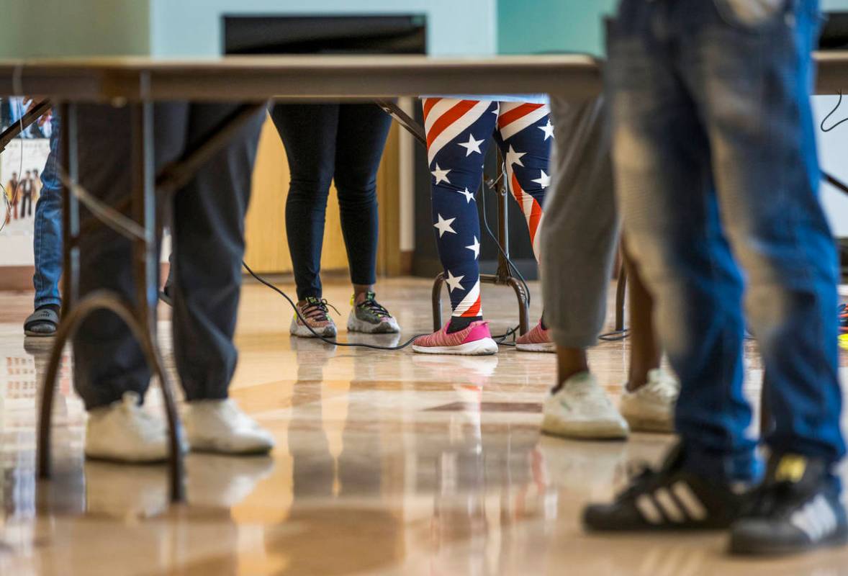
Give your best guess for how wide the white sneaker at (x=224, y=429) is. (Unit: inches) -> I'd say 4.3 in.
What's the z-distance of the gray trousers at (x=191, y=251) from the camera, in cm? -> Maybe 333.8 cm.
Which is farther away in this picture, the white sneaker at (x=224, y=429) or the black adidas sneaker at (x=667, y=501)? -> The farther one is the white sneaker.
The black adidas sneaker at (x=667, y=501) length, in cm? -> That's around 27.2 cm.
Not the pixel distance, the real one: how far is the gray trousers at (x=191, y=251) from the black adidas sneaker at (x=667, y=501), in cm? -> Best guess: 112.3 cm.
